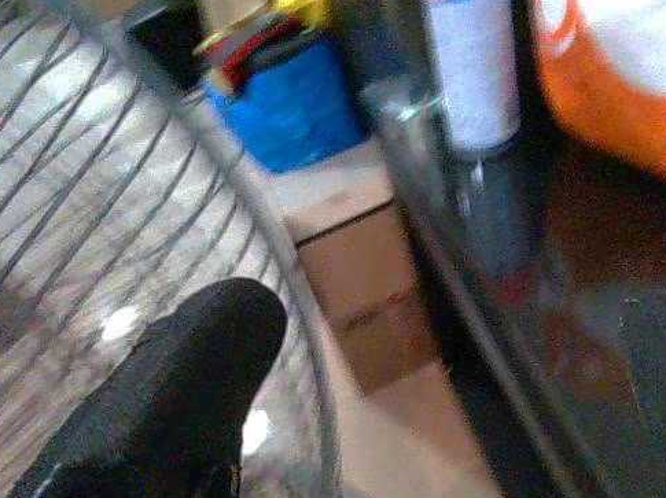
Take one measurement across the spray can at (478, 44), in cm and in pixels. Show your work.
Physical size: about 6.9 cm
Edges: (429, 48), (513, 42)
Apparent size = sqrt((513 - 429)^2 + (48 - 42)^2) = 84 px
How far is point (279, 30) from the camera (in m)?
0.937
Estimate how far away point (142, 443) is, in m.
0.062
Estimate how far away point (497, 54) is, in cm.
43.8
